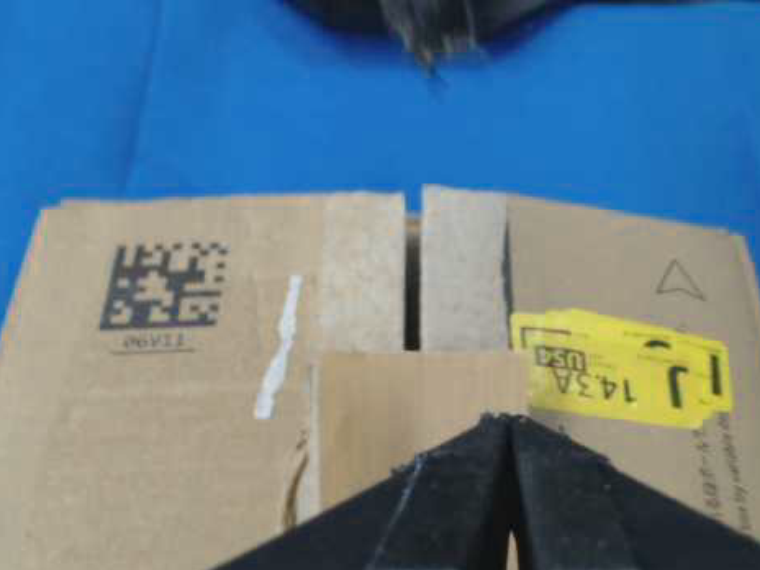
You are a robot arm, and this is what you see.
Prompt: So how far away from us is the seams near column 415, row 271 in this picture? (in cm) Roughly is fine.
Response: Estimated at 30cm.

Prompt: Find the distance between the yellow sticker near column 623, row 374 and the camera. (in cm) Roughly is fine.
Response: Its depth is about 29cm.

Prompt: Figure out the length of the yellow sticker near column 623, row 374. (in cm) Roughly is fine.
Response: It's about 6cm long.

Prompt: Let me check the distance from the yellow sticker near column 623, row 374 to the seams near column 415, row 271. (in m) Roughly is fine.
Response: It's about 0.06m.

